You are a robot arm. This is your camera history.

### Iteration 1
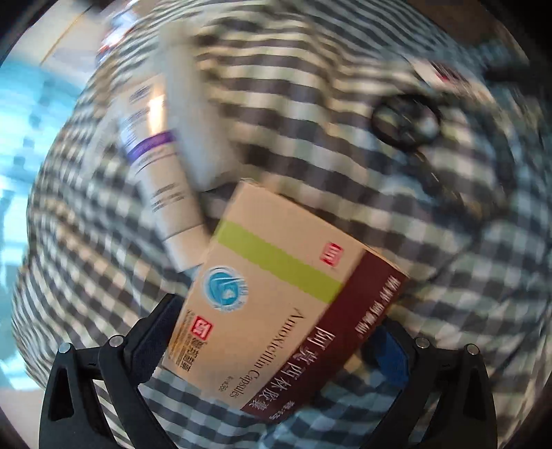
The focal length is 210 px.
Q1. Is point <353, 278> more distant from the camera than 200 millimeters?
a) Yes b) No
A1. b)

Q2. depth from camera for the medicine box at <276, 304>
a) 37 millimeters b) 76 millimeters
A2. b)

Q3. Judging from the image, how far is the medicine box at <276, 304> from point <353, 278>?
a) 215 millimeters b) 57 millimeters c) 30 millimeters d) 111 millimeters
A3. c)


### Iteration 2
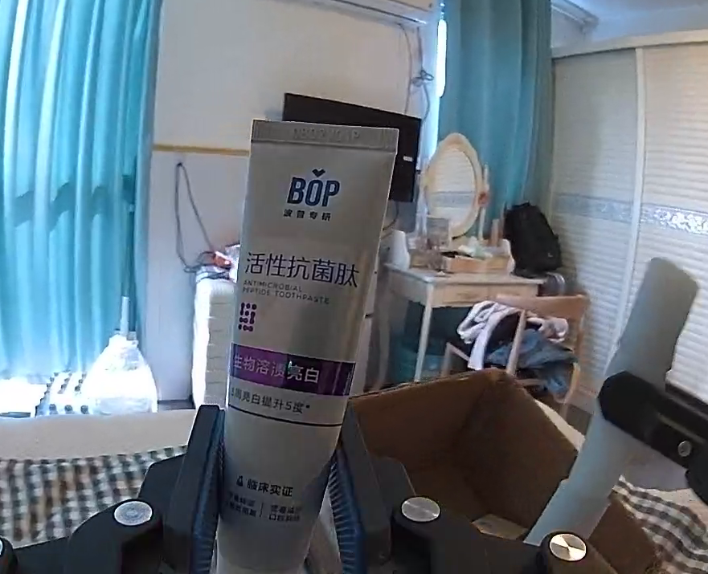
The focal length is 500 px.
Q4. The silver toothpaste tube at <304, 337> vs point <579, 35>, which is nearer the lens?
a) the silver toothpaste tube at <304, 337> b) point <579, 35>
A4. a)

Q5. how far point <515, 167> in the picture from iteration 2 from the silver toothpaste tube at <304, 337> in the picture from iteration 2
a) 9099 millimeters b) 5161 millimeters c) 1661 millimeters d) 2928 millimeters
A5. d)


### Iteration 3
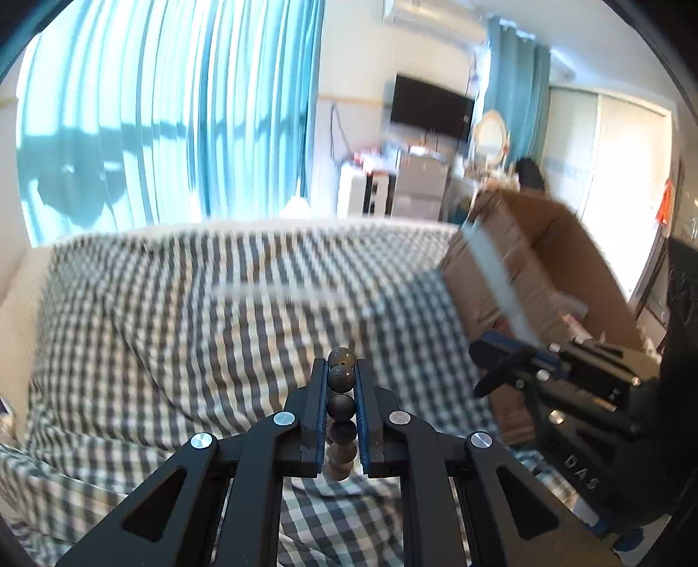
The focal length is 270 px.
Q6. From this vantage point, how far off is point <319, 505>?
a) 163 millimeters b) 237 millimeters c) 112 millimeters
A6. a)

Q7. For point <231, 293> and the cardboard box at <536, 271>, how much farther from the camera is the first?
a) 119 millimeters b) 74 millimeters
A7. a)


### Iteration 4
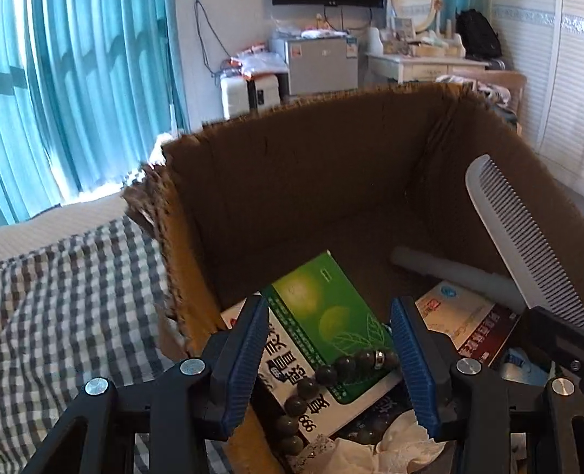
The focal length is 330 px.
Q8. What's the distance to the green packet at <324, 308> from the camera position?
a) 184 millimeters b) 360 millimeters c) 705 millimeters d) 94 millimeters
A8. a)

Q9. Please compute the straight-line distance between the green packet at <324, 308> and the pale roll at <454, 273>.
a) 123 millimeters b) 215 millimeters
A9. a)

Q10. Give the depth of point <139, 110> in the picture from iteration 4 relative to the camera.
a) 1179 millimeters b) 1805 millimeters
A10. b)

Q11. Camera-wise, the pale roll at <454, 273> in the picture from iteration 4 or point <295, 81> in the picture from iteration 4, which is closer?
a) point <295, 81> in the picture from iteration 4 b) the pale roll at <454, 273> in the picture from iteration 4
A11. b)

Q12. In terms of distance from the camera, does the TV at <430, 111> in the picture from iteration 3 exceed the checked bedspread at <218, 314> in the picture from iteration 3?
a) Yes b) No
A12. a)

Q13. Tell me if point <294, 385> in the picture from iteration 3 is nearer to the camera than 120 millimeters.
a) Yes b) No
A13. b)

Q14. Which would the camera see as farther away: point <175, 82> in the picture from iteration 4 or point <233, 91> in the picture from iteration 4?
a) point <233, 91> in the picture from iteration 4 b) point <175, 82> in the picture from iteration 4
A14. b)

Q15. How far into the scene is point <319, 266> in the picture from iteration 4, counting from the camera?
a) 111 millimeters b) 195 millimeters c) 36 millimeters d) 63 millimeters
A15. b)

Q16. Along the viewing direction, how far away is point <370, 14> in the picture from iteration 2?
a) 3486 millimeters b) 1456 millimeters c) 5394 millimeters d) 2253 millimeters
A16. d)

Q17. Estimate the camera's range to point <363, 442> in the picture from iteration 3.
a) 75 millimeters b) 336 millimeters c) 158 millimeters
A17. a)

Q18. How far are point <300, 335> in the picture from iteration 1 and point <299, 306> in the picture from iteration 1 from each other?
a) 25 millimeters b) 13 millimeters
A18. b)

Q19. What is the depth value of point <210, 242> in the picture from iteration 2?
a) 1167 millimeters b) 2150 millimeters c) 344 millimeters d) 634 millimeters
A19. b)

